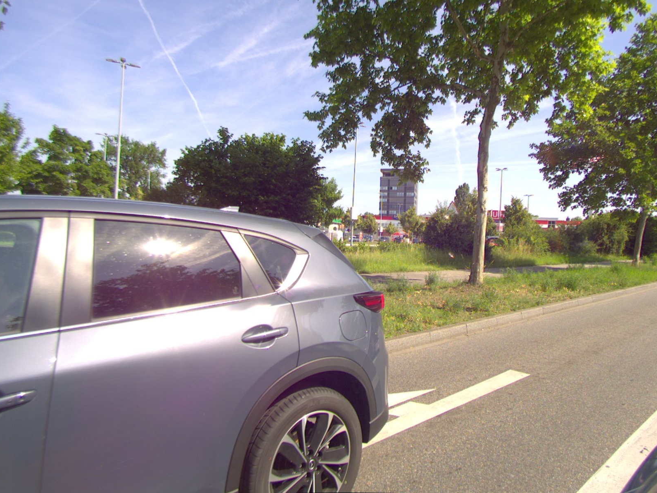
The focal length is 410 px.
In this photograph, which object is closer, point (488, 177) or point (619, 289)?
point (488, 177)

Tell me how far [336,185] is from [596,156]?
26.2 m

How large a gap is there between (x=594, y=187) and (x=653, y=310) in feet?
53.1

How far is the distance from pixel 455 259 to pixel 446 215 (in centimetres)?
274

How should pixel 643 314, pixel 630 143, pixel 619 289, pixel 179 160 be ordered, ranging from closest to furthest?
pixel 643 314, pixel 619 289, pixel 179 160, pixel 630 143

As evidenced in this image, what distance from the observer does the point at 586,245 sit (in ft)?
115

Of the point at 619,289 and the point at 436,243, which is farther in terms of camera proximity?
the point at 436,243

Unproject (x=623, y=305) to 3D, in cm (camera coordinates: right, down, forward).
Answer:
(752, 143, 1008)

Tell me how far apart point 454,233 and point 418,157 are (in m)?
10.5

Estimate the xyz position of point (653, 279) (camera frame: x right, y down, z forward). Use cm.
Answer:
(1214, 121, 1476)

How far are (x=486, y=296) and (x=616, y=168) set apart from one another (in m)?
15.7

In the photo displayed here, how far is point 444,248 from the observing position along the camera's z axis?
2347cm

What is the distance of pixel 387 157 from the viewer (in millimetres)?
13670

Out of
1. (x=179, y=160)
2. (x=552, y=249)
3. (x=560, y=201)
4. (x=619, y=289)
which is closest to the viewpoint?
(x=619, y=289)

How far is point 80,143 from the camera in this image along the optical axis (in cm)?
3029

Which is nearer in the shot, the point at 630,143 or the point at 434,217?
the point at 630,143

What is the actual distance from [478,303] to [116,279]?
7.49 metres

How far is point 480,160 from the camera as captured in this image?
10559mm

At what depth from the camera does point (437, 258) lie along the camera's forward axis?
21347mm

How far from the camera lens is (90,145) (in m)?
31.4

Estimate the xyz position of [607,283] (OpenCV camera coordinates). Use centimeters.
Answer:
(902, 114, 1281)

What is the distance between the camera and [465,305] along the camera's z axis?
28.0 feet

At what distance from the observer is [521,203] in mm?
41808
